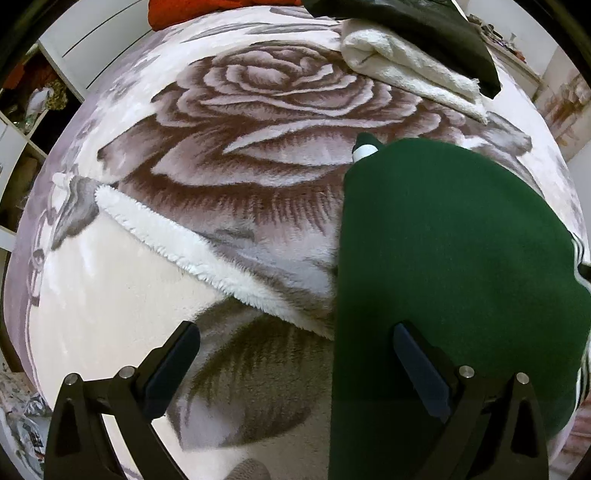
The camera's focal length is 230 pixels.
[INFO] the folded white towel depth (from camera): 247 millimetres.
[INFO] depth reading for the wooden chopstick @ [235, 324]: Not found.
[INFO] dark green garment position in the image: [453, 261]
